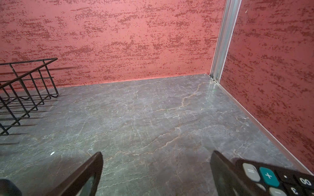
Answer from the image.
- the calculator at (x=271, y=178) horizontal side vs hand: right
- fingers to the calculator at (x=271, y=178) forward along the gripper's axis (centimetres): 3.0
